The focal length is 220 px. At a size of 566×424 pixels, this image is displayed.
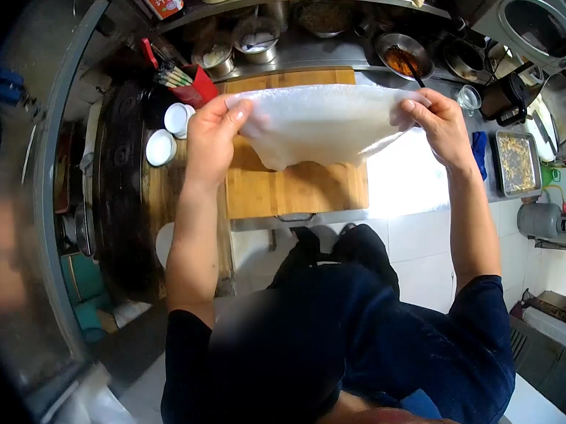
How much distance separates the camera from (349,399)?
0.153 metres

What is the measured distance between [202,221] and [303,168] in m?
0.425

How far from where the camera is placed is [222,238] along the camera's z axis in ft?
2.229

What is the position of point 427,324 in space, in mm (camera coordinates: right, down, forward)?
(193, 159, 230)

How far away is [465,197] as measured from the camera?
0.840 feet

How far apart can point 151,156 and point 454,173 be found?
31.63 inches

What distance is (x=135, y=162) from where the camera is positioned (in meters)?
0.661

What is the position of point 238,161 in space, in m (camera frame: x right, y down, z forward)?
(-0.138, -0.153, 0.660)

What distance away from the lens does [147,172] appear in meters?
0.701

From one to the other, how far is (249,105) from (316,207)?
17.55 inches

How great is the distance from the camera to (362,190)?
25.40 inches

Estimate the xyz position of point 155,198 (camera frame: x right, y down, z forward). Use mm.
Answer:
(-458, -46, 707)

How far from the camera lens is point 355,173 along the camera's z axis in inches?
25.32

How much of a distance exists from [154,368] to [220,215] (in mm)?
490

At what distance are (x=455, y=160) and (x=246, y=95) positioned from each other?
0.961 feet

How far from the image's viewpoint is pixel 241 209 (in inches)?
27.25

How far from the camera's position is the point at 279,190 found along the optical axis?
0.674 meters
